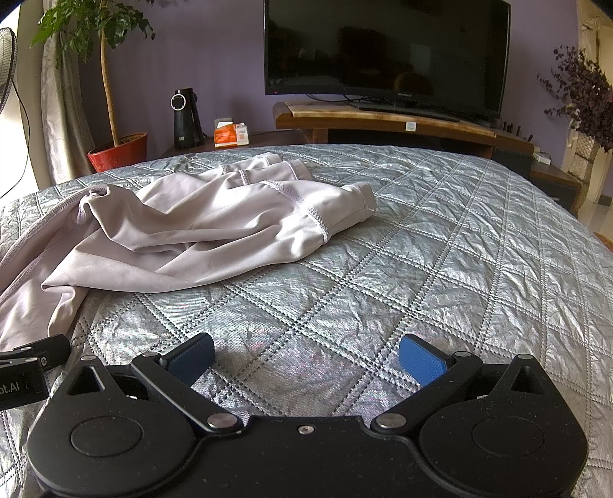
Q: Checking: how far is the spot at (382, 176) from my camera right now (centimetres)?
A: 35.3 cm.
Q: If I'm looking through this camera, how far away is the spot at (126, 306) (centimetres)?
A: 15.1 cm.
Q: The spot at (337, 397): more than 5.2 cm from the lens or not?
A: Yep.
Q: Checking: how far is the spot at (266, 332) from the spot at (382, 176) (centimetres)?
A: 31.1 cm.
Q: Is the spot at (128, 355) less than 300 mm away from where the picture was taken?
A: Yep.
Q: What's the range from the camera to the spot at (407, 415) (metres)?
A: 0.048 m.
